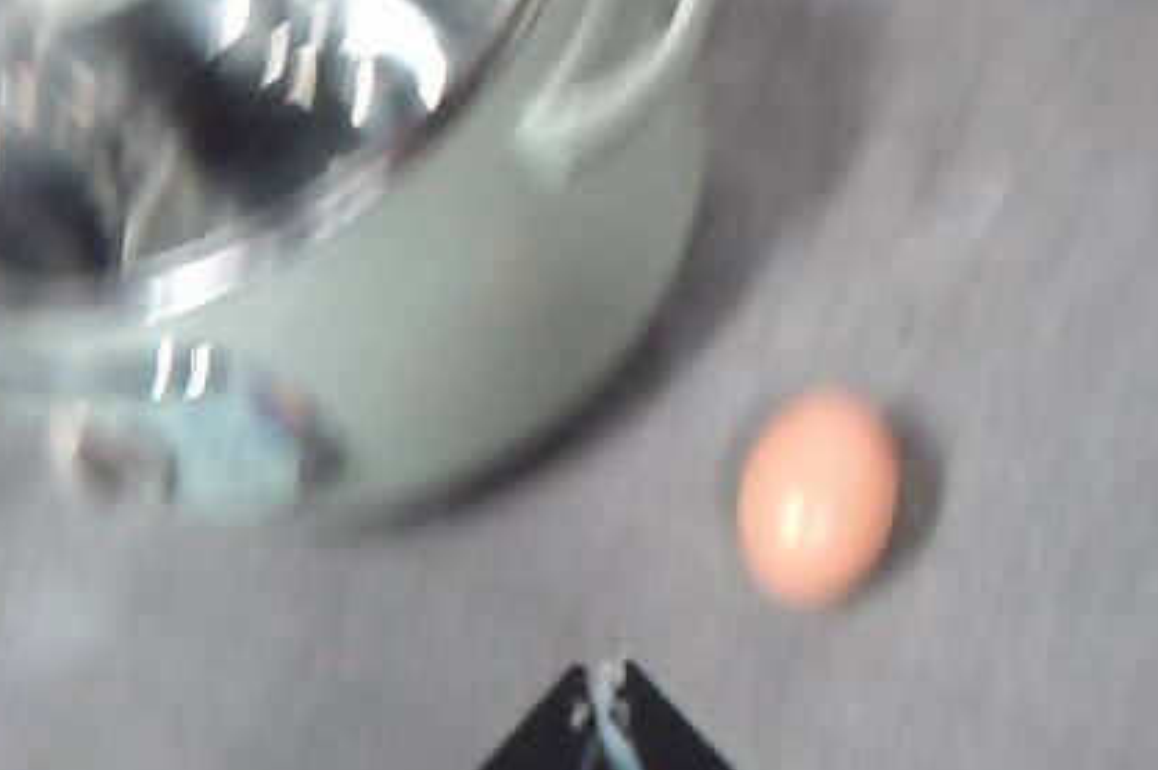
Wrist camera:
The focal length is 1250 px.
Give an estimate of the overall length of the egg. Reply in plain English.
From one end to the other, the egg is roughly 2.5 inches.
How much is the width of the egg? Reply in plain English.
The egg measures 1.8 inches across.
